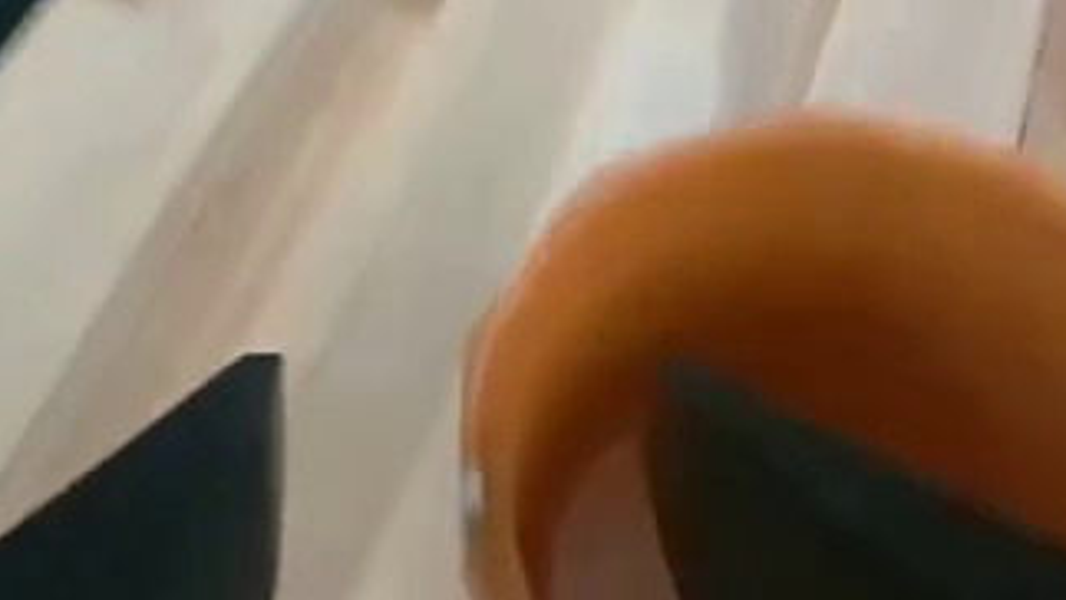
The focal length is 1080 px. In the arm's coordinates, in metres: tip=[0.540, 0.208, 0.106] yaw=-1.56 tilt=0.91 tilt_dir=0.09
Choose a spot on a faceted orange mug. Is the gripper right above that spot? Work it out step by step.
Faceted orange mug: pixel (843, 258)
Where the gripper would land: (491, 429)
Gap right in the image ≈ 0.047 m
Gap up in the image ≈ 0.026 m
Image right, in the arm's axes = (cos(yaw), sin(yaw)) = (cos(-1.56), sin(-1.56)) = (0.011, -1.000)
Image up, in the arm's axes = (-sin(yaw), cos(yaw)) = (1.000, 0.011)
Move = gap right × image right + gap up × image up = 0.047 × (0.011, -1.000) + 0.026 × (1.000, 0.011) = (0.027, -0.047) m
Goal = tip + move = (0.540, 0.208) + (0.027, -0.047) = (0.567, 0.161) m
Length of the move = √(0.027² + (-0.047)²) = 0.054 m
Lined up (within 0.02 m)? 0.054 ≥ 0.02, so no
